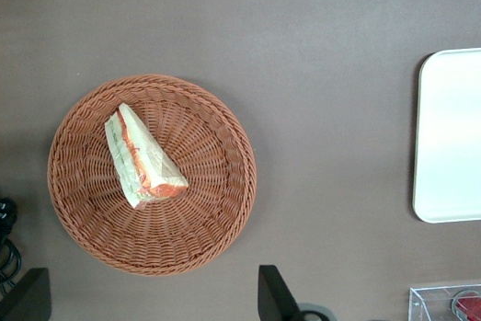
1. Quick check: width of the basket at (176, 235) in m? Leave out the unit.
0.290
